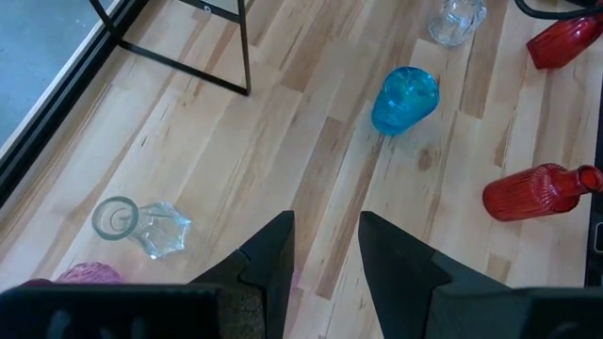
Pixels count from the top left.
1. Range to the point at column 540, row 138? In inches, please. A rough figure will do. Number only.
18
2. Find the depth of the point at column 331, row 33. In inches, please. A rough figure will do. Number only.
19
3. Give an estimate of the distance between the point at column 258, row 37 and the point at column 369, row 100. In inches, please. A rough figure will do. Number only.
8
